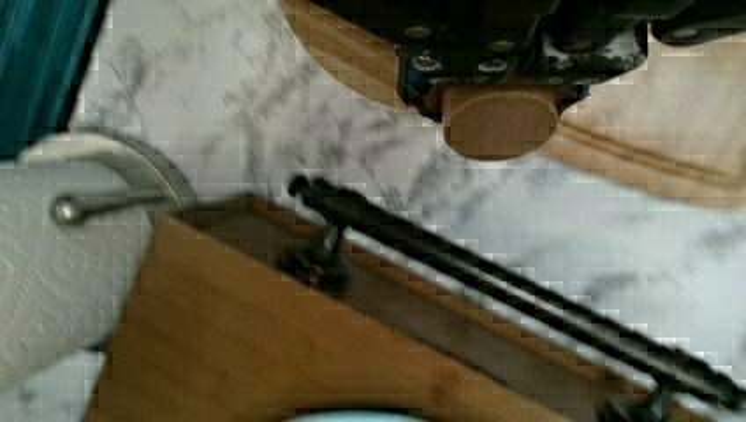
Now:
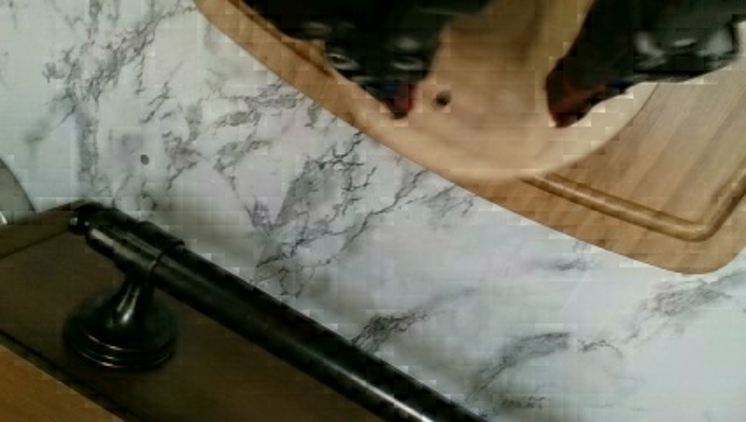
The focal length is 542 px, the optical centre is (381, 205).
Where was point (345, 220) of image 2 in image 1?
[462, 196]
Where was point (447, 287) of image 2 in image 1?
[543, 243]
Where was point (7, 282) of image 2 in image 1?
[232, 236]
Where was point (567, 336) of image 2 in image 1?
[637, 273]
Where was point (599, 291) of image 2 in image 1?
[660, 236]
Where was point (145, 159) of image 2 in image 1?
[302, 160]
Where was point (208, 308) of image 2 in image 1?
[394, 241]
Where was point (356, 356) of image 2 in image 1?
[502, 271]
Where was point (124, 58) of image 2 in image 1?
[292, 85]
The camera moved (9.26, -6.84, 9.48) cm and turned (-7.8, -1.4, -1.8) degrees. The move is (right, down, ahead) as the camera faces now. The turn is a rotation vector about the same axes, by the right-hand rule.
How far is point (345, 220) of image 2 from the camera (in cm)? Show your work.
Same point in image 1: (462, 196)
Lens distortion: small
With the camera's turn undone = (462, 196) rotated by (7.8, 1.4, 1.8) degrees = (478, 124)
Shift in x = 478 - 345 = 133 px
Pixels from centre = 478 - 381 = 97 px
Depth = (focal length · move right - pixels from centre · move ahead) / shift = (542 · 9.26 - 97 · 9.48) / 133 = (5018.92 - 919.56) / 133 = 4099.36 / 133 = 30.8 cm
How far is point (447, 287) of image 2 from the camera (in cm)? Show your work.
Same point in image 1: (543, 243)
Lens distortion: small
With the camera's turn undone = (543, 243) rotated by (7.8, 1.4, 1.8) degrees = (557, 174)
Shift in y = 174 - 287 = -113 px
Pixels from centre = 174 - 205 = -31 px
Depth = (focal length · move down - pixels from centre · move ahead) / shift = (542 · (-6.84) - (-31) · 9.48) / (-113) = (-3707.28 - (-293.88)) / (-113) = -3413.4 / (-113) = 30.2 cm
